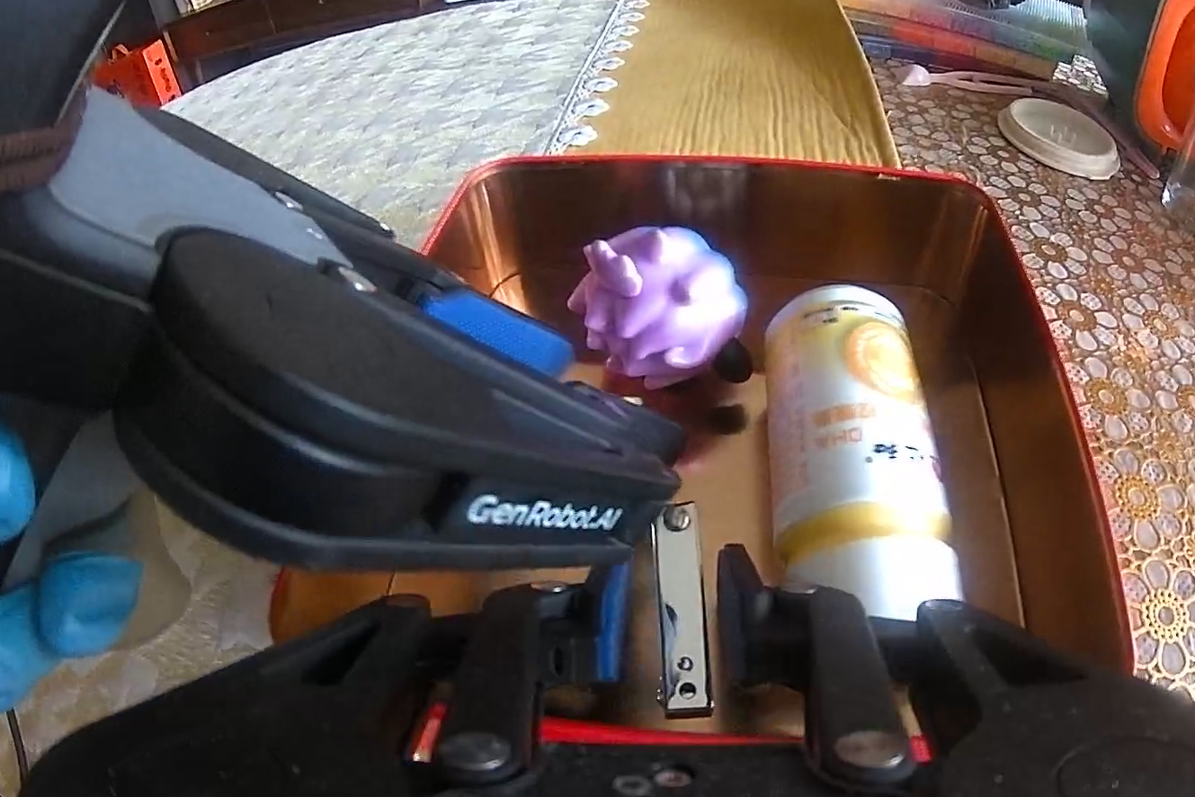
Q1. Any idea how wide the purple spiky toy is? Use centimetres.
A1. 4.8

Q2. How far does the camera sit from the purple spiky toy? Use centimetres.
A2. 18.8

